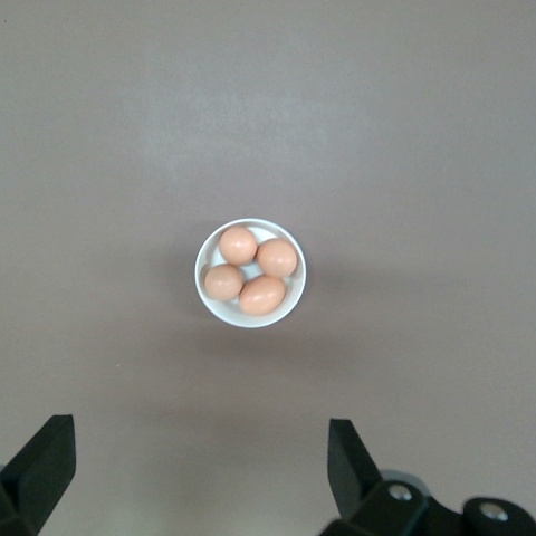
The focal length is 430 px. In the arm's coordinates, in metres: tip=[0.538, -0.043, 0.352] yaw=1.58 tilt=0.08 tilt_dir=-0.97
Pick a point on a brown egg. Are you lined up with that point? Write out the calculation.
Brown egg: pixel (261, 295)
Where the gripper would land: (241, 278)
Error right in the image: about 0.023 m
Error up in the image: about -0.017 m
Image right, in the arm's axes = (cos(yaw), sin(yaw)) = (cos(1.58), sin(1.58)) = (-0.009, 1.000)
Image up, in the arm's axes = (-sin(yaw), cos(yaw)) = (-1.000, -0.009)
Move = error right * image right + error up * image up = 0.023 * (-0.009, 1.000) + (-0.017) * (-1.000, -0.009) = (0.017, 0.023) m
New position = tip + move = (0.538, -0.043) + (0.017, 0.023) = (0.555, -0.020) m
Length of the move = sqrt(0.017^2 + 0.023^2) = 0.029 m
Lined up (within 0.02 m)? 0.029 >= 0.02, so no
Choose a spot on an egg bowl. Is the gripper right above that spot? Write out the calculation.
Egg bowl: pixel (227, 312)
Where the gripper would land: (241, 278)
Error right in the image: about -0.016 m
Error up in the image: about -0.039 m
Image right, in the arm's axes = (cos(yaw), sin(yaw)) = (cos(1.58), sin(1.58)) = (-0.009, 1.000)
Image up, in the arm's axes = (-sin(yaw), cos(yaw)) = (-1.000, -0.009)
Move = error right * image right + error up * image up = -0.016 * (-0.009, 1.000) + (-0.039) * (-1.000, -0.009) = (0.039, -0.016) m
New position = tip + move = (0.538, -0.043) + (0.039, -0.016) = (0.577, -0.059) m
Length of the move = sqrt(0.039^2 + (-0.016)^2) = 0.042 m
Lined up (within 0.02 m)? 0.042 >= 0.02, so no
